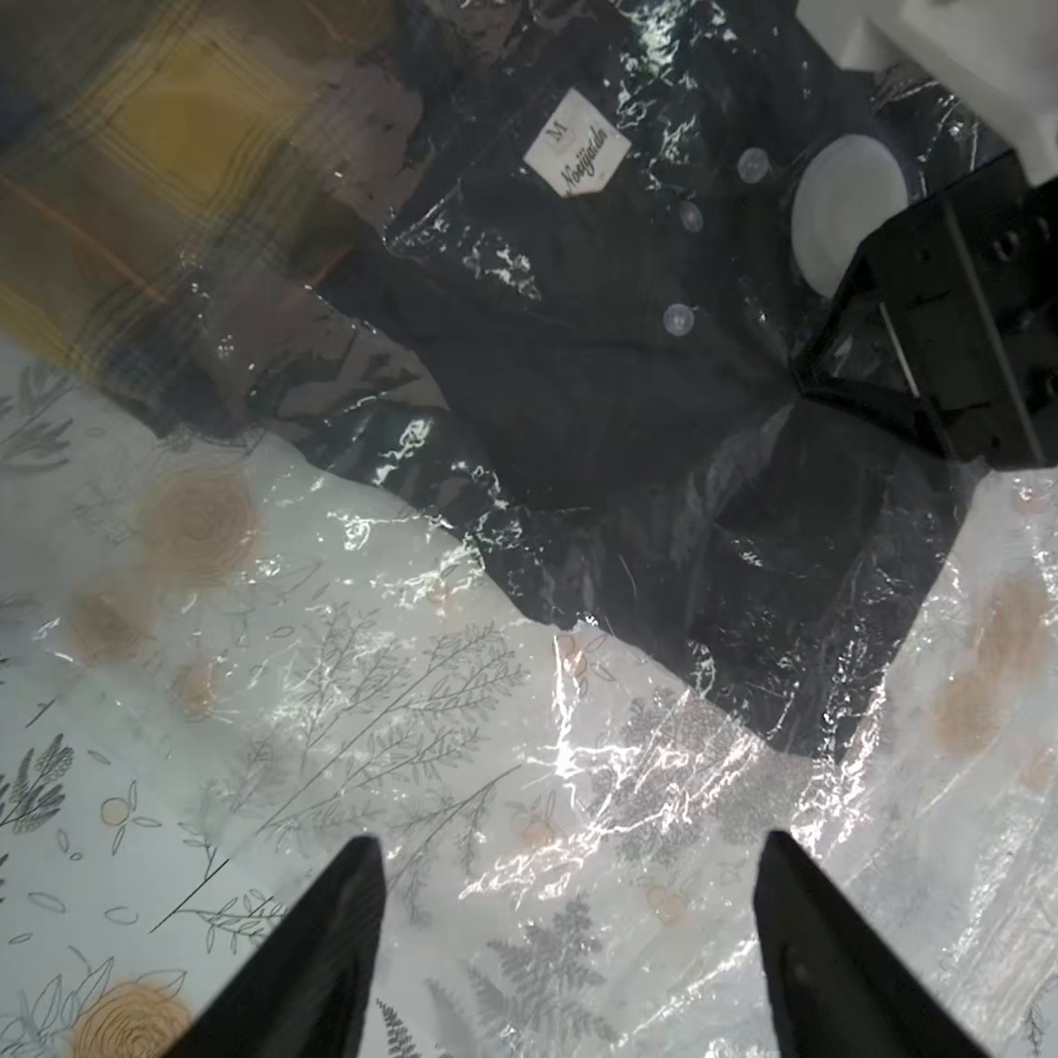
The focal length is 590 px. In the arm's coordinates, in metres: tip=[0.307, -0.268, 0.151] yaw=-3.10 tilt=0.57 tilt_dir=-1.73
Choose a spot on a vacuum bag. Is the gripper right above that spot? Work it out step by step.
Vacuum bag: pixel (667, 779)
Where the gripper would land: (516, 701)
Offset right in the picture ≈ 0.058 m
Offset up in the picture ≈ -0.029 m
Picture right, in the arm's axes = (cos(yaw), sin(yaw)) = (cos(-3.10), sin(-3.10)) = (-0.999, -0.042)
Picture up, in the arm's axes = (-sin(yaw), cos(yaw)) = (0.042, -0.999)
Move = offset right × picture right + offset up × picture up = 0.058 × (-0.999, -0.042) + (-0.029) × (0.042, -0.999) = (-0.059, 0.027) m
New position = tip + move = (0.307, -0.268) + (-0.059, 0.027) = (0.248, -0.241) m
Length of the move = √((-0.059)² + 0.027²) = 0.065 m
Lined up (within 0.02 m)? 0.065 ≥ 0.02, so no
